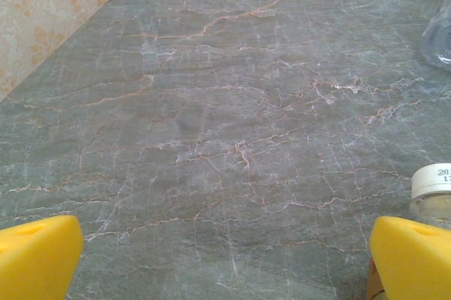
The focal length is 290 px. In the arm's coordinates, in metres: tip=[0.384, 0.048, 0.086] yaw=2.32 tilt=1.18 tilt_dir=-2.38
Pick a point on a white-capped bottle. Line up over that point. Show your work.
White-capped bottle: at (440, 191)
Where the gripper would land: (233, 287)
Error right in the image ≈ 0.095 m
Error up in the image ≈ 0.027 m
Image right, in the arm's axes = (cos(yaw), sin(yaw)) = (cos(2.32), sin(2.32)) = (-0.681, 0.732)
Image up, in the arm's axes = (-sin(yaw), cos(yaw)) = (-0.732, -0.681)
Move = error right × image right + error up × image up = 0.095 × (-0.681, 0.732) + 0.027 × (-0.732, -0.681) = (-0.084, 0.051) m
New position = tip + move = (0.384, 0.048) + (-0.084, 0.051) = (0.300, 0.099) m
Distance to move = √((-0.084)² + 0.051²) = 0.098 m
Already lined up (within 0.02 m)? 0.098 ≥ 0.02, so no
